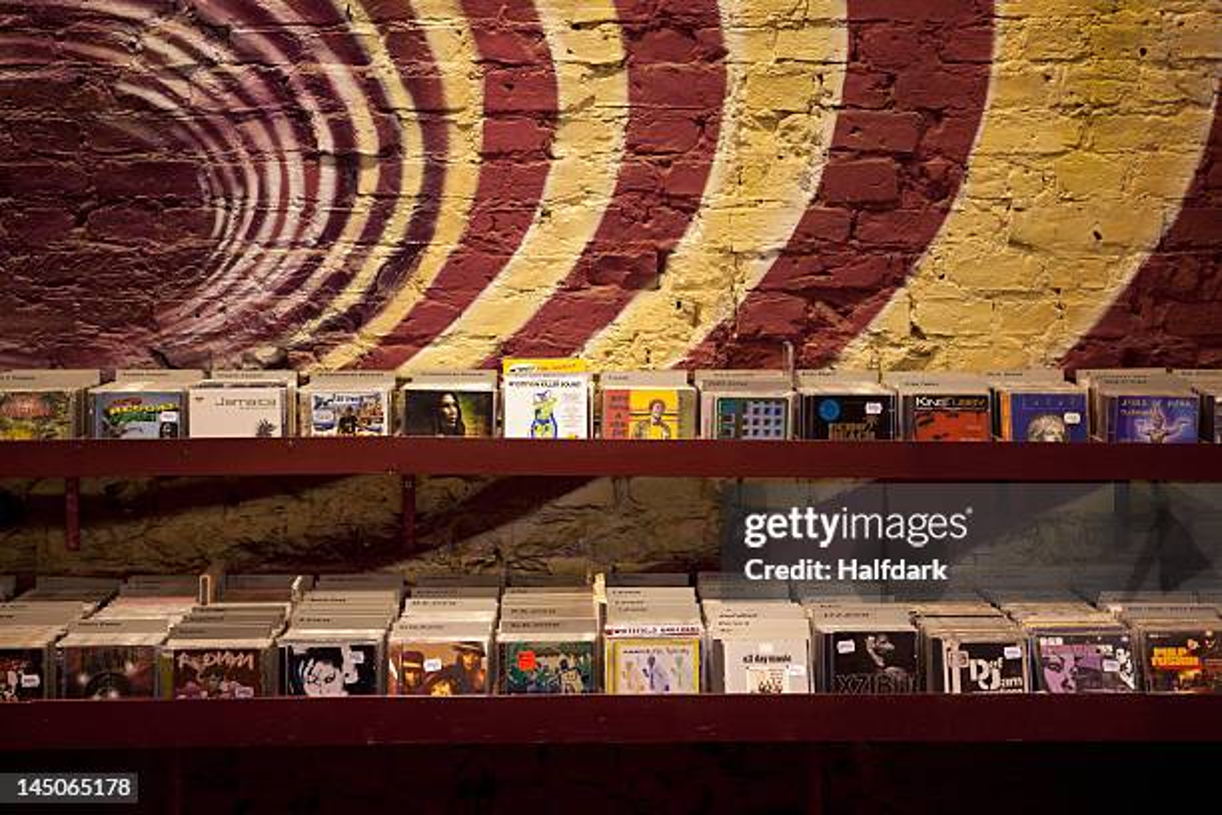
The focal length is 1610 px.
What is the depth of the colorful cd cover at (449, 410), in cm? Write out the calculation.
Endpoints: (402, 412), (495, 414)
Real size ~ 19.9 cm
Apparent size = sqrt((495 - 402)**2 + (414 - 412)**2) = 93 px
Distance = focal length * real size / apparent size = 1610 * 19.9 / 93 = 344.5 cm
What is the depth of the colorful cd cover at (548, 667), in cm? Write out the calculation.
Endpoints: (497, 669), (598, 668)
Real size ~ 20.8 cm
Apparent size = sqrt((598 - 497)**2 + (669 - 668)**2) = 101 px
Distance = focal length * real size / apparent size = 1610 * 20.8 / 101 = 331.6 cm
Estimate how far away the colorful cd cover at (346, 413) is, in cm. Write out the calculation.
Endpoints: (302, 413), (389, 413)
Real size ~ 18.7 cm
Apparent size = 389 - 302 = 87 px
Distance = focal length * real size / apparent size = 1610 * 18.7 / 87 = 346.1 cm
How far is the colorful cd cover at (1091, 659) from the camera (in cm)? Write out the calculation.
Endpoints: (1035, 663), (1133, 663)
Real size ~ 20.5 cm
Apparent size = 1133 - 1035 = 98 px
Distance = focal length * real size / apparent size = 1610 * 20.5 / 98 = 336.8 cm
